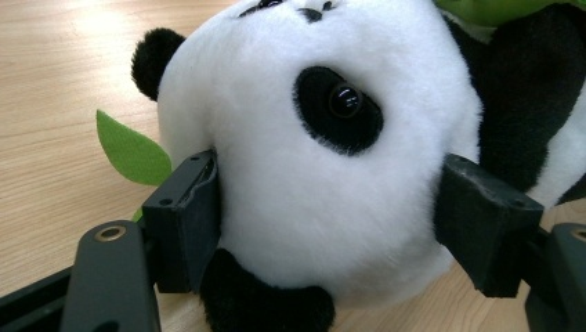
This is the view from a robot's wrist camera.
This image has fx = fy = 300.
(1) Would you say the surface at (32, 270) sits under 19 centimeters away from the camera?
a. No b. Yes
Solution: b
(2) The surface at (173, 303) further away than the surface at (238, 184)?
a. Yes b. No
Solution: a
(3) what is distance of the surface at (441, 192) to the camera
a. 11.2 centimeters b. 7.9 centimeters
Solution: b
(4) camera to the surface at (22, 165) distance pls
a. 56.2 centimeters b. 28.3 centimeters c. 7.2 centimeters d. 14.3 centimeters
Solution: d
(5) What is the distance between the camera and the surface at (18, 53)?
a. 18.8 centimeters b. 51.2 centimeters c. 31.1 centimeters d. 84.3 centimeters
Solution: a
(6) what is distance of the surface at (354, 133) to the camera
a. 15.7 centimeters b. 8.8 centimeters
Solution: b
